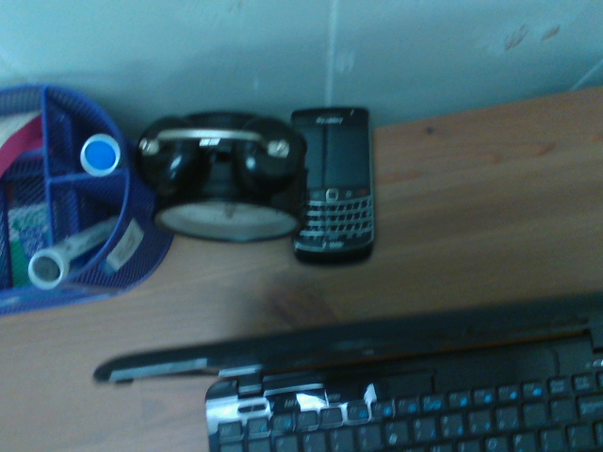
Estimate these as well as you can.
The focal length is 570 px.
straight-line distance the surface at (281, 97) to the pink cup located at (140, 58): no pink cup in this image
